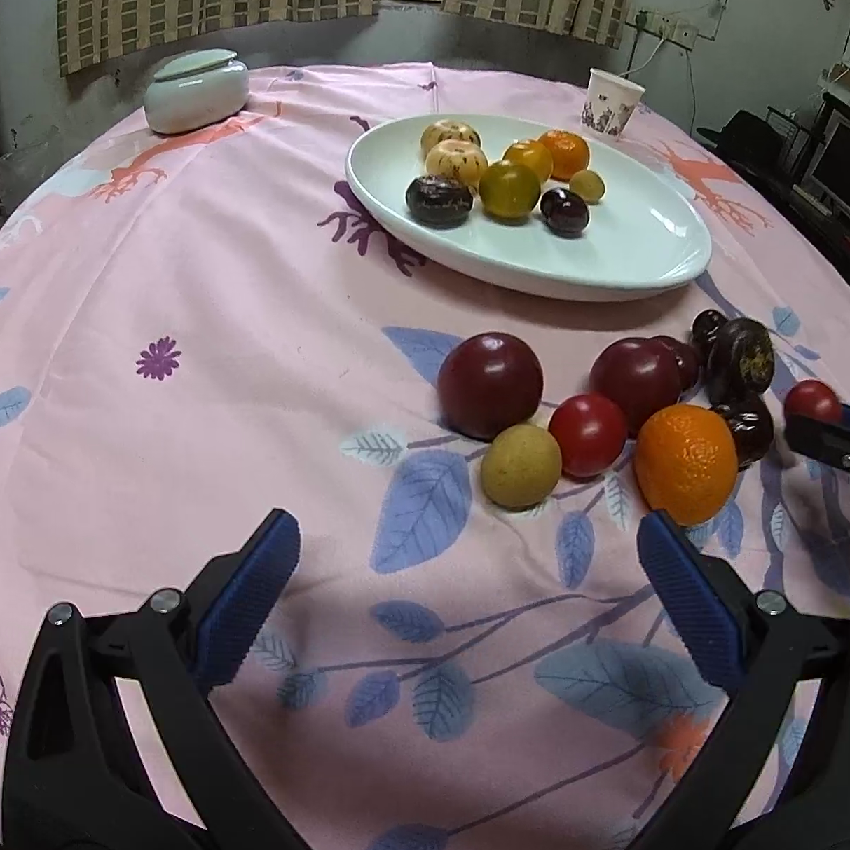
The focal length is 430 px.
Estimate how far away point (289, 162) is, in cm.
29.1
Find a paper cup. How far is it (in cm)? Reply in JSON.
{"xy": [612, 98], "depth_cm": 40.1}
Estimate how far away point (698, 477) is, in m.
0.127
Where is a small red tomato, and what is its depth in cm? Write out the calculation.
Pixel: (589, 424)
Edge pixels: (576, 395), (603, 470)
Size in pixels = sqrt((603 - 576)^2 + (470 - 395)^2) = 80 px
Actual size ≈ 2.9 cm
Distance = focal length * actual size / size in pixels = 430 * 2.9 / 80 = 15.6 cm
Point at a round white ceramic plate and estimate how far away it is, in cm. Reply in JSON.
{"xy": [643, 244], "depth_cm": 27.5}
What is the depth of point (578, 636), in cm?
11.8
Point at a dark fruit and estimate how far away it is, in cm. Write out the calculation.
Pixel: (492, 380)
Edge pixels: (442, 410), (536, 357)
Size in pixels = sqrt((536 - 442)^2 + (410 - 357)^2) = 108 px
Actual size ≈ 3.9 cm
Distance = focal length * actual size / size in pixels = 430 * 3.9 / 108 = 15.5 cm
